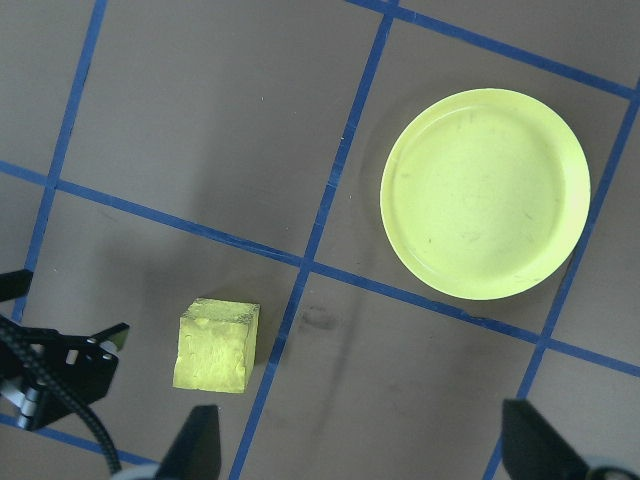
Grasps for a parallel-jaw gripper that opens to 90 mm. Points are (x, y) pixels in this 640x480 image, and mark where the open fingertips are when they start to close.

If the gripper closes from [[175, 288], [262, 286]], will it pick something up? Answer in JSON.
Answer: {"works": false, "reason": "slips"}

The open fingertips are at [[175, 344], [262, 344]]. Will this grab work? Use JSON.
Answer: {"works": true}

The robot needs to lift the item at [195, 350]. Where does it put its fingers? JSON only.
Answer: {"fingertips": [[175, 338], [263, 347]]}

